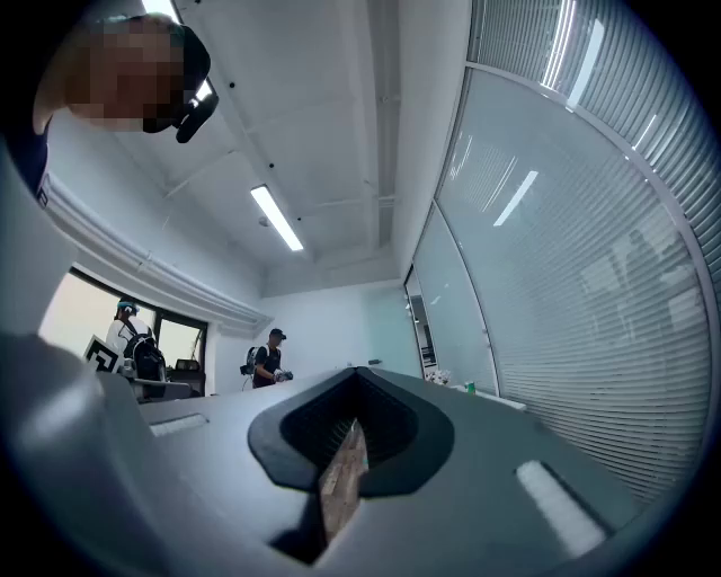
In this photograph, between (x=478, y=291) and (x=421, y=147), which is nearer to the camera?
(x=478, y=291)

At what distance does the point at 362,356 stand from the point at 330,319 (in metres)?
0.911

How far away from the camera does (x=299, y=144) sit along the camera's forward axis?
1.709 metres

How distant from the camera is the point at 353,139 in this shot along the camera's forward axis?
1788mm

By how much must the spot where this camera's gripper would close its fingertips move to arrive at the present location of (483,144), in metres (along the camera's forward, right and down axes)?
(0.554, 0.707, -0.832)

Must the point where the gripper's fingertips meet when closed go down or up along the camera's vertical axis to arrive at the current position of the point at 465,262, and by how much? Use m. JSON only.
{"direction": "up", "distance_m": 0.213}

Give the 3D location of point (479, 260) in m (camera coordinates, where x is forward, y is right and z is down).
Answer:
(0.979, 0.794, -0.150)

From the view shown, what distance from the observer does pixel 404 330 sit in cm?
294.8

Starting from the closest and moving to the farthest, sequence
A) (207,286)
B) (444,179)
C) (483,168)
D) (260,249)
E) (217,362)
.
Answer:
(483,168) → (444,179) → (207,286) → (217,362) → (260,249)

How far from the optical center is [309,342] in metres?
3.049

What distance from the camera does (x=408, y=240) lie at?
2485 millimetres

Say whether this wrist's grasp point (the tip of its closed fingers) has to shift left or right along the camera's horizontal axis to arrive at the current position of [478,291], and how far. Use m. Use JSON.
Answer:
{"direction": "right", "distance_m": 0.827}

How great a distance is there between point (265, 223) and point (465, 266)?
2.423m

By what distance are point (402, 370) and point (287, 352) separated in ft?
7.065

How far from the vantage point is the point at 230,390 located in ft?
7.265

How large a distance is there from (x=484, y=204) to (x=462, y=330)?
3.263 ft

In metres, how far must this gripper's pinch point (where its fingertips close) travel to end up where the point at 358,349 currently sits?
3.024

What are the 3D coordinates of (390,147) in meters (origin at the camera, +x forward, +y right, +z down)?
(1.977, 0.438, -1.906)

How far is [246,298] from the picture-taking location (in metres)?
3.086

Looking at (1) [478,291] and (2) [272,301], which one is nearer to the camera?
(1) [478,291]

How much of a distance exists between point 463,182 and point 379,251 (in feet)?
9.187

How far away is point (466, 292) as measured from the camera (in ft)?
3.849

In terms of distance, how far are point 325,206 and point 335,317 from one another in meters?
2.014

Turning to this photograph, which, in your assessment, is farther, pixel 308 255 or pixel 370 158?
pixel 308 255

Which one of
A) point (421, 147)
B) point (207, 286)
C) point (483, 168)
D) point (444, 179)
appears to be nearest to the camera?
point (483, 168)

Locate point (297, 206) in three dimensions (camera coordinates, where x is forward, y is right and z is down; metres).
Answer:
(2.594, -1.012, -1.275)

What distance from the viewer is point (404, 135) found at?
64.45 inches
